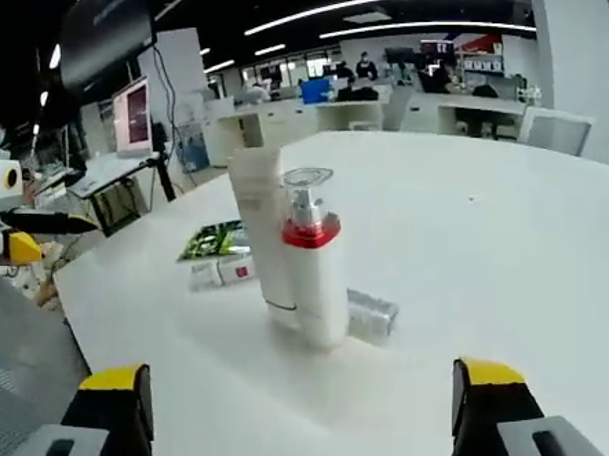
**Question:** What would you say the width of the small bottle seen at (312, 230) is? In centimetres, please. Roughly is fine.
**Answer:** about 4 centimetres

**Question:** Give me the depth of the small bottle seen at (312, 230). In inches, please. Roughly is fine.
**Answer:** about 8 inches

